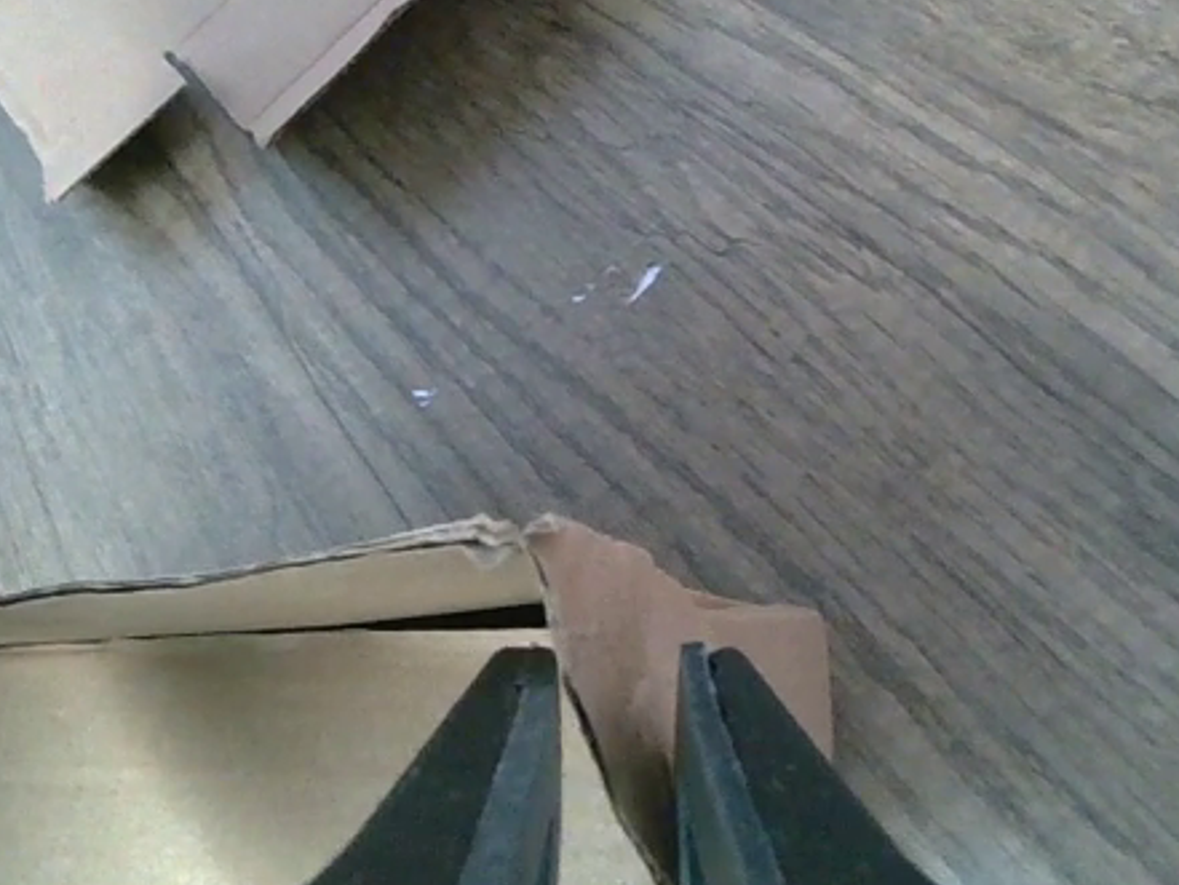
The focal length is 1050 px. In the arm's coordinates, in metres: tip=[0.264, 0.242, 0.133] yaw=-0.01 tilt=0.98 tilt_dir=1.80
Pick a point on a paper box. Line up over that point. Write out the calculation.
Paper box: pixel (60, 779)
Spot straight below the gripper: (826, 806)
Gap right in the image ≈ -0.092 m
Gap up in the image ≈ -0.002 m
Image right, in the arm's axes = (cos(yaw), sin(yaw)) = (cos(-0.01), sin(-0.01)) = (1.000, -0.010)
Image up, in the arm's axes = (-sin(yaw), cos(yaw)) = (0.010, 1.000)
Move = gap right * image right + gap up * image up = -0.092 * (1.000, -0.010) + (-0.002) * (0.010, 1.000) = (-0.092, -0.001) m
Goal = tip + move = (0.264, 0.242) + (-0.092, -0.001) = (0.172, 0.241) m
Distance to move = sqrt((-0.092)^2 + (-0.001)^2) = 0.092 m
Lined up before moving (within 0.02 m)? 0.092 >= 0.02, so no
